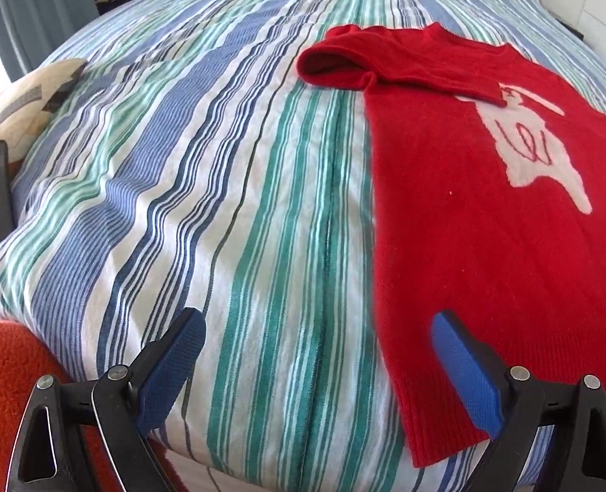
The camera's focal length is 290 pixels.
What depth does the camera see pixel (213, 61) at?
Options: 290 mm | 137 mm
290 mm
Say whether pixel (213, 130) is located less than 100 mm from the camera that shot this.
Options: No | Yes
No
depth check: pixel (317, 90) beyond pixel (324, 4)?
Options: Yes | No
No
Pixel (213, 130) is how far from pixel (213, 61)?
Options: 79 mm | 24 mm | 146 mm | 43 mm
146 mm
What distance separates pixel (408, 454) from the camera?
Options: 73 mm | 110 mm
110 mm
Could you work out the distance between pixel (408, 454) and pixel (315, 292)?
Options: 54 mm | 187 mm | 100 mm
100 mm
